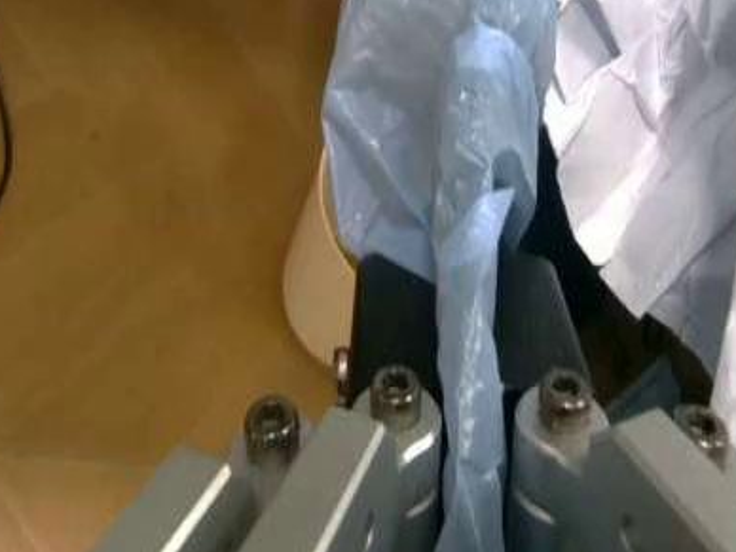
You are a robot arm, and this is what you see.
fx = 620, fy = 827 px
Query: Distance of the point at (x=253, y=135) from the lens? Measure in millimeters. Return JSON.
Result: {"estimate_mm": 999}
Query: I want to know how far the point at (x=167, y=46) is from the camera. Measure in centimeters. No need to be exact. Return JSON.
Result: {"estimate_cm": 98}
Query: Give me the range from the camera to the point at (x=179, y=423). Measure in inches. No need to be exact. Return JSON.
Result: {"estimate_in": 32}
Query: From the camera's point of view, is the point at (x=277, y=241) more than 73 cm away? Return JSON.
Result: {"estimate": true}
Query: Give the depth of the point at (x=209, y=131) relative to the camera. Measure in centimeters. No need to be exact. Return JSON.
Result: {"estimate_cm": 97}
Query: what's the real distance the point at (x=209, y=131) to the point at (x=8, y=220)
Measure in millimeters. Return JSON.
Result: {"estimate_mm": 292}
